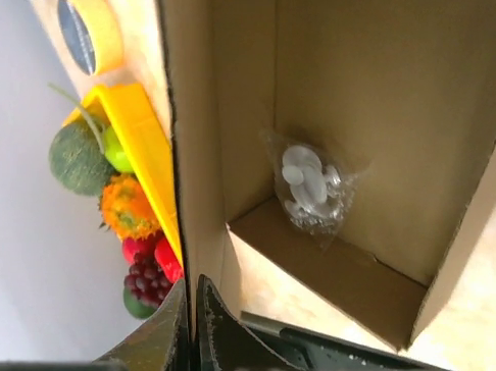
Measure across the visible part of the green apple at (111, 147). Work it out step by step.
Physical span: about 6.0 cm
Endpoints: (104, 131), (124, 173)
Apparent span = sqrt((124 - 104)^2 + (173 - 131)^2) = 47 px
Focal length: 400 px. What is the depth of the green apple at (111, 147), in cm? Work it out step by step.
Depth = focal length * physical span / apparent span = 400 * 6.0 / 47 = 51.1 cm
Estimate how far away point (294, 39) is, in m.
0.28
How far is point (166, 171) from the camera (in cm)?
53.0
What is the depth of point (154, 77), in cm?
48.0
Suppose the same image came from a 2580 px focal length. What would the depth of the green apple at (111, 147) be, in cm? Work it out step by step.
Depth = focal length * physical span / apparent span = 2580 * 6.0 / 47 = 329.4 cm
